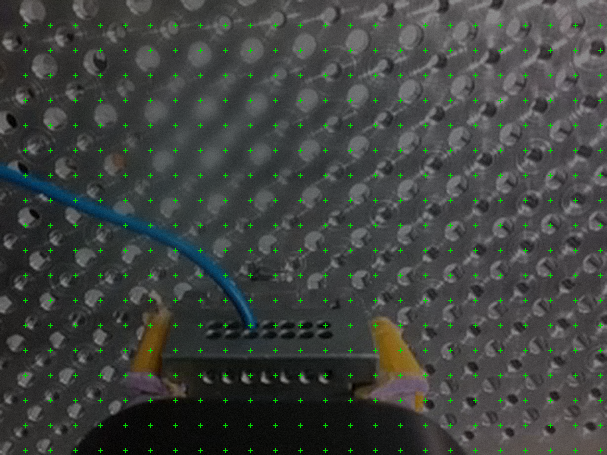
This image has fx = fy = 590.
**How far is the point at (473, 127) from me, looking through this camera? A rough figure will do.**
The point at (473, 127) is at a depth of 10 in.

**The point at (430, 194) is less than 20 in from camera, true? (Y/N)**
Y

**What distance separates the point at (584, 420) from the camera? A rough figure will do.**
The estimated depth of the point at (584, 420) from the camera is 12 in.

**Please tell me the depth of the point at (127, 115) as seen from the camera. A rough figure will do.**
From where the picture was taken, the point at (127, 115) is about 9 in away.

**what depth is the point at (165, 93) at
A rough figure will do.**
In this image, the depth of the point at (165, 93) is roughly 9 in.

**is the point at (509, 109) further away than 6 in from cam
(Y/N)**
Y

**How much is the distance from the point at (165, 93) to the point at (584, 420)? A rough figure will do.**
The estimated distance from the point at (584, 420) to the point at (165, 93) is 10 in.

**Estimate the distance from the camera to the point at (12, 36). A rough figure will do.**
From where the picture was taken, the point at (12, 36) is about 9 in away.

